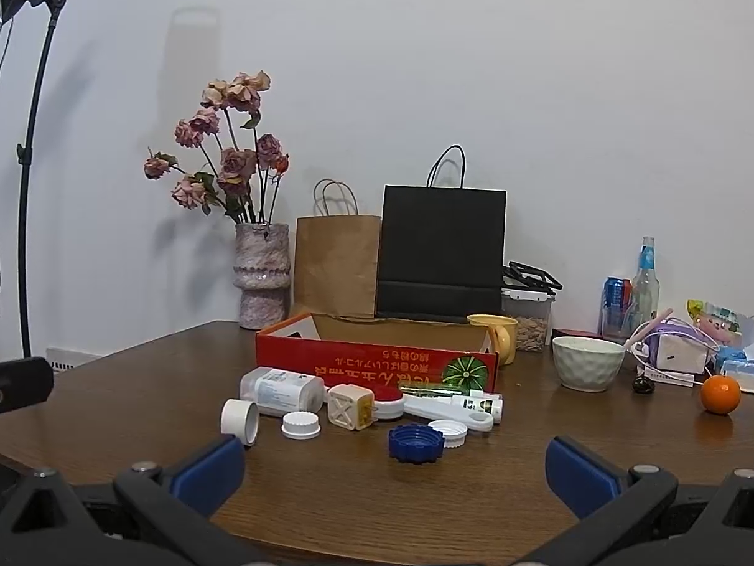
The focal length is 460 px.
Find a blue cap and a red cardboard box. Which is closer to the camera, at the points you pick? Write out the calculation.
Blue cap: pixel (411, 444), depth ~ 42.6 cm
Red cardboard box: pixel (341, 351), depth ~ 60.7 cm
Compare the depths: 42.6 < 60.7
Answer: blue cap
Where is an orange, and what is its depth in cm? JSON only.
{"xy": [718, 393], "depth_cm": 55.0}
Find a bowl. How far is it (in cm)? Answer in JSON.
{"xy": [587, 365], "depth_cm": 65.0}
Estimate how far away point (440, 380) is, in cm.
59.7
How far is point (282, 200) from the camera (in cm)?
108.4
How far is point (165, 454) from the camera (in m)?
0.400
